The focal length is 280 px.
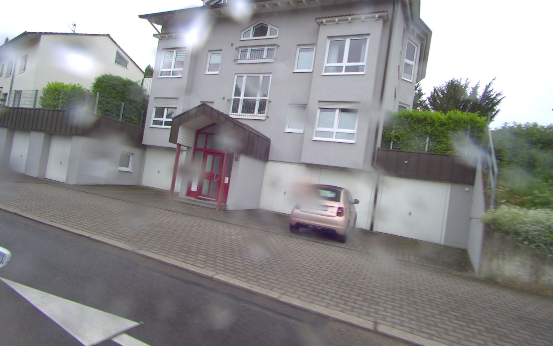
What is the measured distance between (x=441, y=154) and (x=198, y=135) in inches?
397

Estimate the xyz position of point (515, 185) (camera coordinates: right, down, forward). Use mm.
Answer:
(5905, 112, 7055)

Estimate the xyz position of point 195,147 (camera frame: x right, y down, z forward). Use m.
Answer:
(-3.71, -1.43, 12.80)

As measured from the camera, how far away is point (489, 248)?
602 cm

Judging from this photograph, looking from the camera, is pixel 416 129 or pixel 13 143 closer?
pixel 416 129

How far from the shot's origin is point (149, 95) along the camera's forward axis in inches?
711

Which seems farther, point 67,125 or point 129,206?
point 67,125

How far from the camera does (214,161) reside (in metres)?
12.4

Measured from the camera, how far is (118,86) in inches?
619

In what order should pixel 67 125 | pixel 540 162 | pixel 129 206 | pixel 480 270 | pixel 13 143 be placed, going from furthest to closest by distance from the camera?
pixel 13 143, pixel 67 125, pixel 129 206, pixel 540 162, pixel 480 270

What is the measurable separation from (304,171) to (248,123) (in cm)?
382

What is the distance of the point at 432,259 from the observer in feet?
24.4

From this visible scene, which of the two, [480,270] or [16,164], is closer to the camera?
[480,270]

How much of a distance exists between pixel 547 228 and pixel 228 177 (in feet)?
32.2

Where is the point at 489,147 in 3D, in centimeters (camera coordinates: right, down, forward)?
(625, -93, 837)

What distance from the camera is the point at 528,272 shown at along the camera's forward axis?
5.75 meters

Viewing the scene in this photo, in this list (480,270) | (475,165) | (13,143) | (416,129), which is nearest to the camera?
(480,270)

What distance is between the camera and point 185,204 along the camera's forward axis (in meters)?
11.6

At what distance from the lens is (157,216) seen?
8.35 m

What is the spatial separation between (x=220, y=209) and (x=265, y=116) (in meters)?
5.35

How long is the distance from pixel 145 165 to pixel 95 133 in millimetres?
3628

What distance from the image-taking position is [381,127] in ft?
38.7

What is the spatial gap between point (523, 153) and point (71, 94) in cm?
1932
